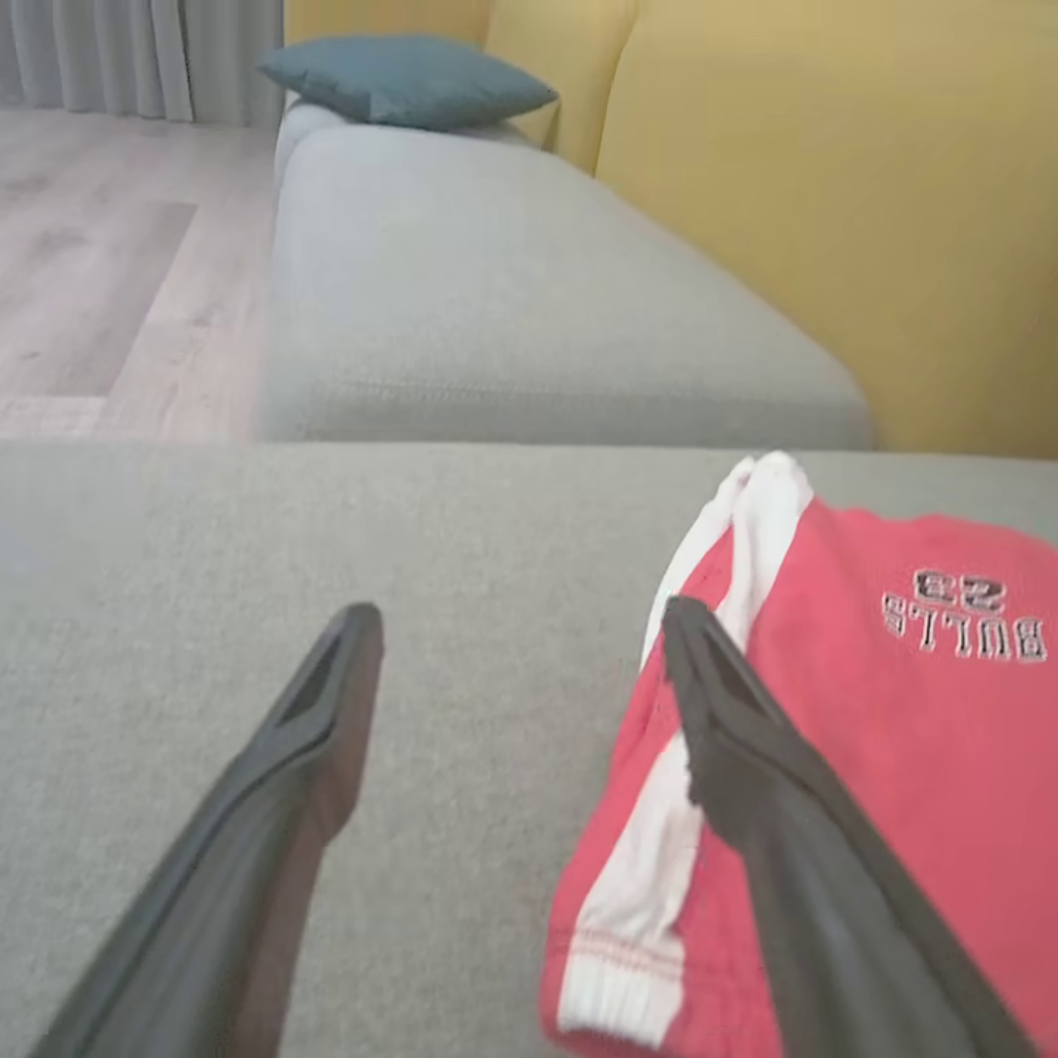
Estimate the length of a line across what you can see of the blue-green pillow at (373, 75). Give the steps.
True size ≈ 64.4 cm
Opposite edges: (261, 63), (556, 96)
Apparent size = √((556 − 261)² + (96 − 63)²) = 297 px
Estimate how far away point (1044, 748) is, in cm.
22.3
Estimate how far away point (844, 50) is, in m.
0.794
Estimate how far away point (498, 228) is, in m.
0.799
